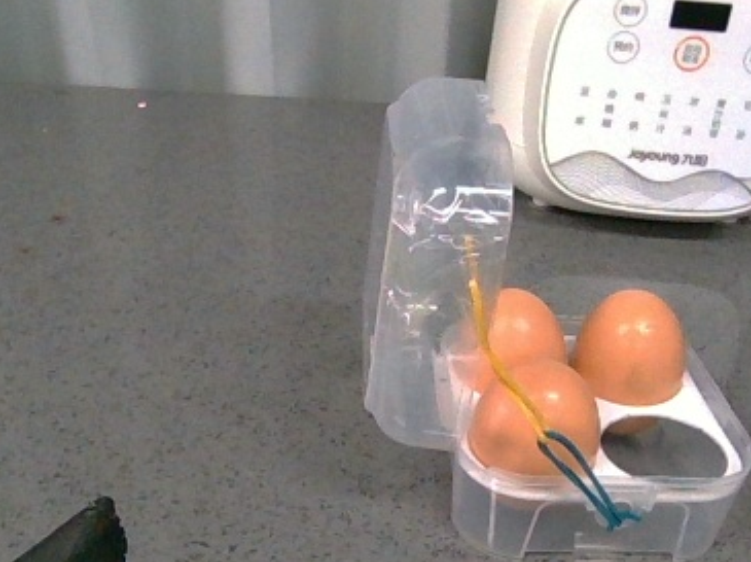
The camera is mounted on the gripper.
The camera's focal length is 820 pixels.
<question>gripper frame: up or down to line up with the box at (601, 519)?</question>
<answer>Move down.</answer>
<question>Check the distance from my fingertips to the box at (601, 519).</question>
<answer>Something like 177 mm.</answer>
